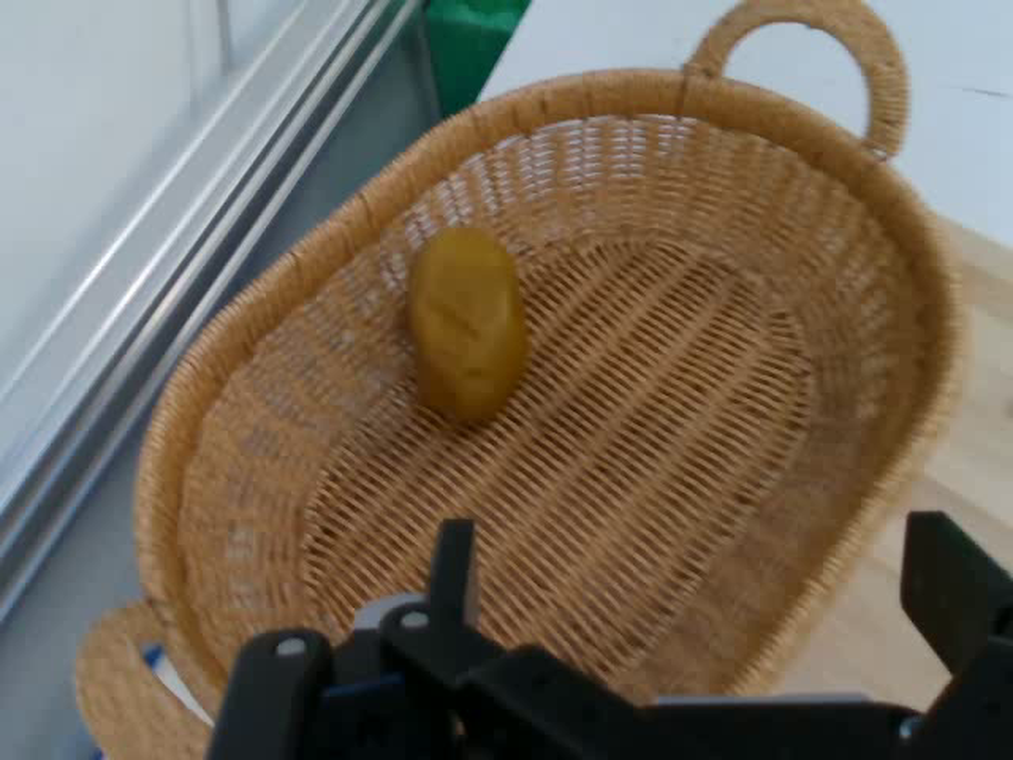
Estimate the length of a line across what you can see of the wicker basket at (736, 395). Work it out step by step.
Actual size ≈ 31.6 cm
Endpoints: (155, 416), (960, 321)
Apparent size = √((960 − 155)² + (416 − 321)²) = 811 px
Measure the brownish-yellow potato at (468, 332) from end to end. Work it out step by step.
Actual size ≈ 8.9 cm
Endpoints: (454, 228), (481, 420)
Apparent size = √((481 − 454)² + (420 − 228)²) = 194 px
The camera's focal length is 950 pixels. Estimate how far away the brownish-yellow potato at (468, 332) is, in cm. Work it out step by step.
Distance = focal length × actual size / apparent size = 950 × 8.9 / 194 = 43.6 cm
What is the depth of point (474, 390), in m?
0.414
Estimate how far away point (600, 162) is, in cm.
49.3
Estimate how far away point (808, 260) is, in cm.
46.2
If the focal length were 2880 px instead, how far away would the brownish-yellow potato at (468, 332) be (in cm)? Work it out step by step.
Distance = focal length × actual size / apparent size = 2880 × 8.9 / 194 = 132.1 cm
